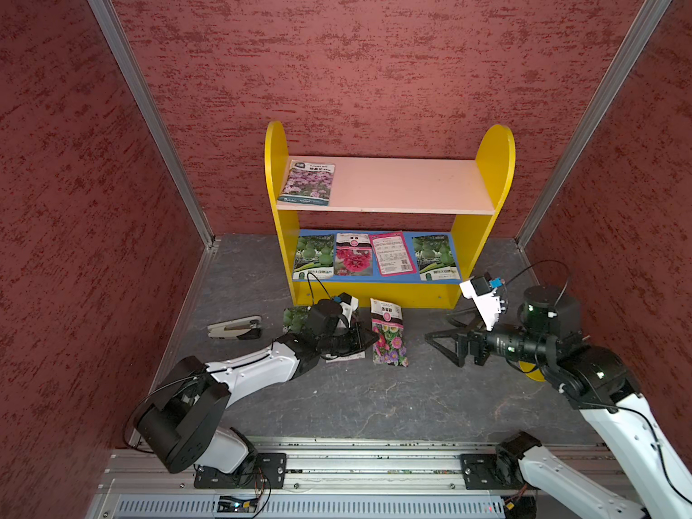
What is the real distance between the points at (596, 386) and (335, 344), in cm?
46.4
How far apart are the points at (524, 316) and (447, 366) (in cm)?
46.6
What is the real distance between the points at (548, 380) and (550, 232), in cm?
80.0
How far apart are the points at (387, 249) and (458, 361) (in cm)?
50.8
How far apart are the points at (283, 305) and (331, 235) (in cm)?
26.8
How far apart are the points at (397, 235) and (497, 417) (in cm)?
57.3
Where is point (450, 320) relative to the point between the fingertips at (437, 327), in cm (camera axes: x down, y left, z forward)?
-0.8, -3.5, 3.0
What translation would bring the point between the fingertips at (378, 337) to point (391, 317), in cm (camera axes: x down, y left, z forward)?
-4.2, -3.9, 5.7
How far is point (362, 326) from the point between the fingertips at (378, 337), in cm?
9.7
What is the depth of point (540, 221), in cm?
116.9
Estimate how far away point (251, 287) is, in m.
1.092
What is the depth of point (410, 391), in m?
0.878
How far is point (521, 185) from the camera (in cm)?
109.0
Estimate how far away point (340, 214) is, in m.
1.189
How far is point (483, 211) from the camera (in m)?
0.735
